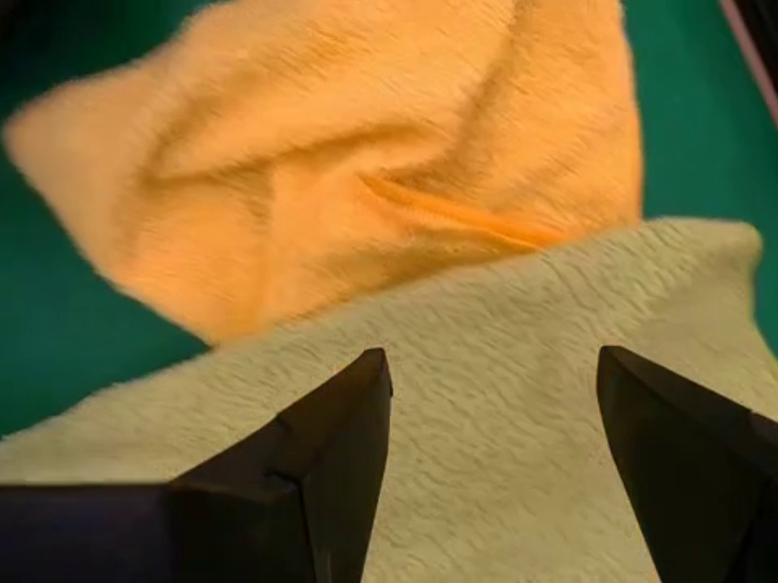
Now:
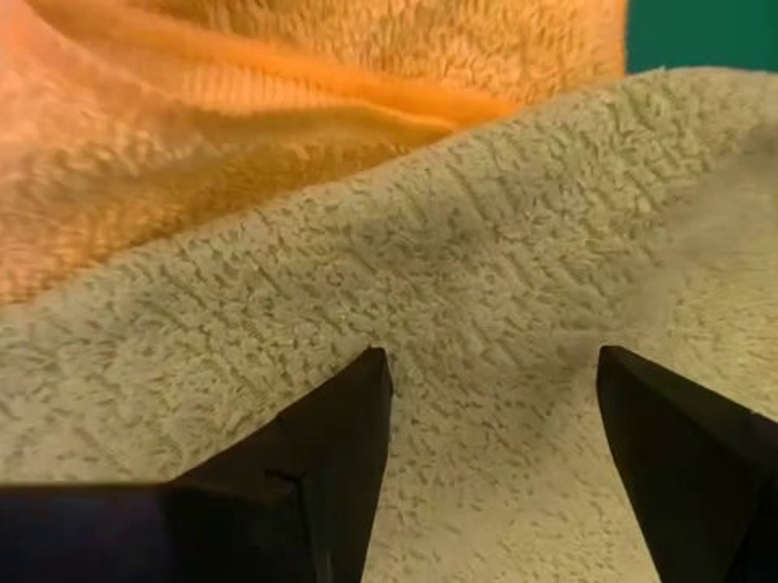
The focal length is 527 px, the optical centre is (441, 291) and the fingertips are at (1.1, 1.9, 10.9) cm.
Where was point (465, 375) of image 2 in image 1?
[555, 396]
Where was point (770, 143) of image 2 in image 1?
[734, 260]
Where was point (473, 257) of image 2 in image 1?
[563, 316]
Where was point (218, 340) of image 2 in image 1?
[401, 354]
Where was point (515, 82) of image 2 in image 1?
[573, 225]
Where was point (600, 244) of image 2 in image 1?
[640, 315]
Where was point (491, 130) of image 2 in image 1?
[560, 248]
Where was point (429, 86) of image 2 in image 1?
[523, 224]
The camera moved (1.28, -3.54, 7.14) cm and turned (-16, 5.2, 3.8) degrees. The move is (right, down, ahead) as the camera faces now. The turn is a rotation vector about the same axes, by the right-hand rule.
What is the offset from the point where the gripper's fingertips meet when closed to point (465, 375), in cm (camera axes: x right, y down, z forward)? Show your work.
In image 1: (555, 396)
Lens distortion: small
Corrected for the turn = (555, 396) rotated by (16, -5.2, -3.8) degrees = (506, 241)
Shift in y = 241 - 375 = -134 px
Pixels from centre = 241 - 291 = -50 px
Depth = (focal length × move down - pixels from centre × move ahead) / shift = (527 × (-3.54) - (-50) × 7.14) / (-134) = (-1865.58 - (-357)) / (-134) = -1508.58 / (-134) = 11.3 cm
Right of the camera = (x - centre x) × depth / focal length = (465 - 441) × 11.3 / 527 = 0.5 cm
Down from the camera = (y - centre y) × depth / focal length = (375 - 291) × 11.3 / 527 = 1.8 cm
From the fingertips = (right, down, depth) - fingertips = (0.5, 1.8, 11.3) - (1.1, 1.9, 10.9) = (-0.6, -0.1, 0.4) cm
Would closing now pinch that exact spot? yes
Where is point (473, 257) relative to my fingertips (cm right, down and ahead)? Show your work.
In image 1: (563, 316)
Lens distortion: small
Corrected for the turn = (563, 316) rotated by (16, -5.2, -3.8) degrees = (512, 161)
Shift in y = 161 - 257 = -96 px
Pixels from centre = 161 - 291 = -130 px
Depth = (focal length × move down - pixels from centre × move ahead) / shift = (527 × (-3.54) - (-130) × 7.14) / (-96) = (-1865.58 - (-928.2)) / (-96) = -937.38 / (-96) = 9.8 cm
Right of the camera = (x - centre x) × depth / focal length = (473 - 441) × 9.8 / 527 = 0.6 cm
Down from the camera = (y - centre y) × depth / focal length = (257 - 291) × 9.8 / 527 = -0.6 cm
From the fingertips = (right, down, depth) - fingertips = (0.6, -0.6, 9.8) - (1.1, 1.9, 10.9) = (-0.5, -2.5, -1.1) cm
Would closing now pinch that exact spot? no
